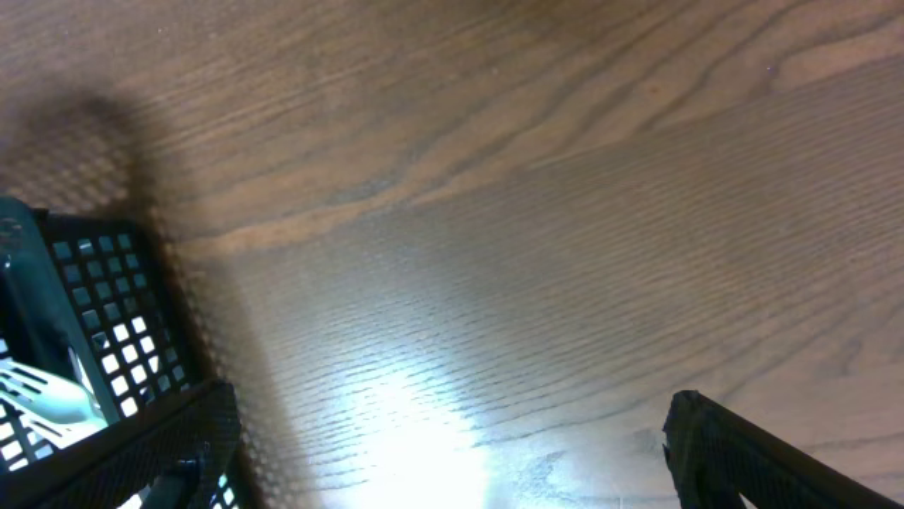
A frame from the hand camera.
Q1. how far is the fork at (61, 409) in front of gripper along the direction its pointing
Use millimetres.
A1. 142mm

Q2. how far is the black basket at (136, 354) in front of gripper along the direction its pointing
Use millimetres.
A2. 129mm

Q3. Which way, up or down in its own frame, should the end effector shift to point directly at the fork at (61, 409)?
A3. down

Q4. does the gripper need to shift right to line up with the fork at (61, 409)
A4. no

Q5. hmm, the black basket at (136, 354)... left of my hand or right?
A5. left

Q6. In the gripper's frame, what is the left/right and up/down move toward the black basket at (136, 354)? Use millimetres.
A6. 170mm to the left, 82mm down

